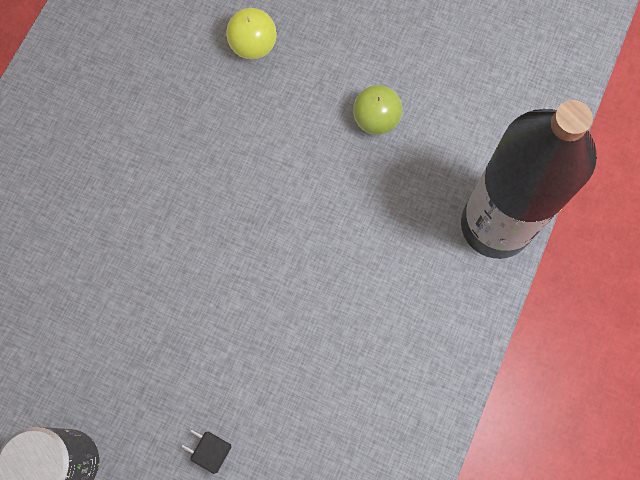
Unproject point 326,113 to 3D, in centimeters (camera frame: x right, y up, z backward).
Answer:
(0.8, 16.1, -96.6)

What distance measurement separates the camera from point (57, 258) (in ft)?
3.030

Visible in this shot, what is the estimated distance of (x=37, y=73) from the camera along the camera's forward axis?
99.0 centimetres

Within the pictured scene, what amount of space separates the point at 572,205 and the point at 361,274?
90.3cm

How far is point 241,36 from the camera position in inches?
36.93

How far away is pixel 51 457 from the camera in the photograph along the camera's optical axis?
2.479 ft

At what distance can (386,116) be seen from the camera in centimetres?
91.0

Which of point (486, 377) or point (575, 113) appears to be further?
point (486, 377)

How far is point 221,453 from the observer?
33.28 inches

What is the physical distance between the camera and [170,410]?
0.873 metres

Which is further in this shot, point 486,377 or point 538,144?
point 486,377

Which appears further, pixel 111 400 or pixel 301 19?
pixel 301 19

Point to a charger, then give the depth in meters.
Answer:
[209, 451], 0.846 meters

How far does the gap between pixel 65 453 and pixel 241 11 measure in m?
0.556

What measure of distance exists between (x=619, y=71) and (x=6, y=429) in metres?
1.484

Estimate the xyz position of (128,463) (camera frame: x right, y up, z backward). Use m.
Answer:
(-0.217, -0.253, -0.859)

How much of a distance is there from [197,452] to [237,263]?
0.224m

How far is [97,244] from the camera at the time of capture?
3.042 ft
